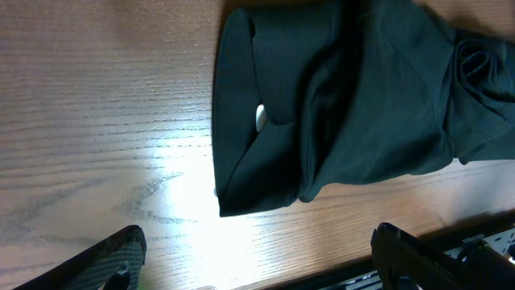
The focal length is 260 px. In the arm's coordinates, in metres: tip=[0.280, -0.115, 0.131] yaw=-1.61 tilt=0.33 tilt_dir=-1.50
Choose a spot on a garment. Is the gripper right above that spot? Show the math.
Garment: at (381, 85)
Spot straight below the gripper: (202, 119)
Offset right in the picture ≈ 0.160 m
Offset up in the picture ≈ 0.023 m
Picture right, in the arm's axes = (cos(yaw), sin(yaw)) = (cos(-1.61), sin(-1.61)) = (-0.039, -0.999)
Picture up, in the arm's axes = (-sin(yaw), cos(yaw)) = (0.999, -0.039)
Move = offset right × picture right + offset up × picture up = 0.160 × (-0.039, -0.999) + 0.023 × (0.999, -0.039) = (0.017, -0.161) m
New position = tip + move = (0.280, -0.115) + (0.017, -0.161) = (0.297, -0.276) m
Distance to move = √(0.017² + (-0.161)²) = 0.162 m
Lined up (within 0.02 m)? 0.162 ≥ 0.02, so no
